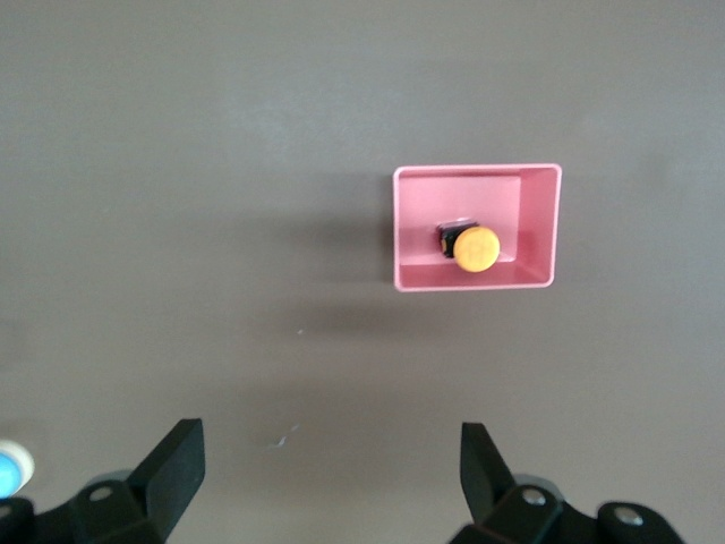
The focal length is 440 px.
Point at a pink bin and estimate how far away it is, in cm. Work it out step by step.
Position in the image: (512, 198)
Opposite edges: (395, 228), (557, 226)
Span in the image = √((557 - 395)² + (228 - 226)²) = 162 px
True span ≈ 15.3 cm
Depth = focal length · true span / span in the image = 440 · 15.3 / 162 = 41.6 cm
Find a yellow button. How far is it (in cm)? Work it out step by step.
Position in the image: (477, 248)
Opposite edges: (453, 249), (499, 249)
Span in the image = 499 - 453 = 46 px
True span ≈ 3.9 cm
Depth = focal length · true span / span in the image = 440 · 3.9 / 46 = 37.3 cm
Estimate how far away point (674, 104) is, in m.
0.433
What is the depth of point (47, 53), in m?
0.399
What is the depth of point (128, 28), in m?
0.397
